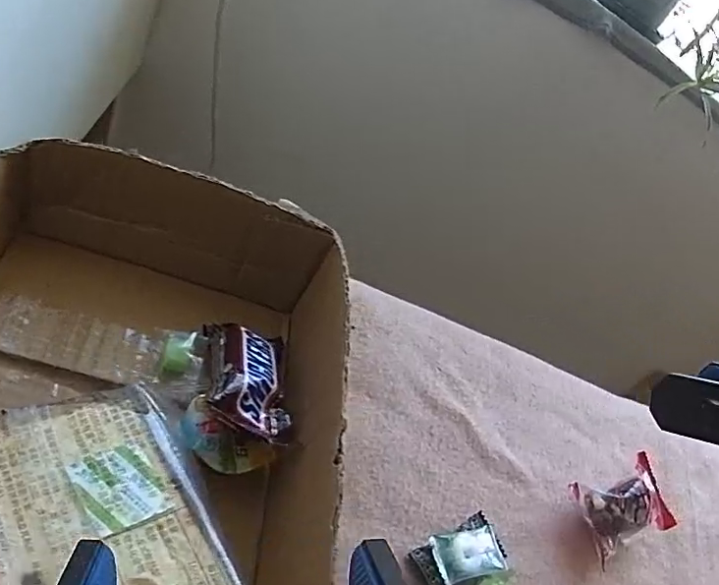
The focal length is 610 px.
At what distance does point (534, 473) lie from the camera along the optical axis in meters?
0.334

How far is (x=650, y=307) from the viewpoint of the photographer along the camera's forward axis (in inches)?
35.38

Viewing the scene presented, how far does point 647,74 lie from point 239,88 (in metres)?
0.499

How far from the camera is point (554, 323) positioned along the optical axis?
93.0 cm

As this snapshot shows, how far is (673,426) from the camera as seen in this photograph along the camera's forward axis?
174 mm

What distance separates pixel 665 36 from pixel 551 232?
0.322 m

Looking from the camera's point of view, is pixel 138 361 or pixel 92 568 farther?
pixel 138 361

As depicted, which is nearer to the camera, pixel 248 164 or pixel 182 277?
pixel 182 277

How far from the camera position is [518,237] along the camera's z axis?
82.5 cm

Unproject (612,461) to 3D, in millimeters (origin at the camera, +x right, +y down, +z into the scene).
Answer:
(177, 106, 377)

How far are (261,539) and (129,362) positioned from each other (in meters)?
0.098

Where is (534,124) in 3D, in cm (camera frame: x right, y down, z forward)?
(22.2, -21.1, 71.1)

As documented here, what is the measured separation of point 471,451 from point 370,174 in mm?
502

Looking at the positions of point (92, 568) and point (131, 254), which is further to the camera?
point (131, 254)

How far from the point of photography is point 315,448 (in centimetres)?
22.3

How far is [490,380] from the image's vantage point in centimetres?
36.6

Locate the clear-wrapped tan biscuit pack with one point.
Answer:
[98,523]

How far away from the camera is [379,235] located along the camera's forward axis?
825mm
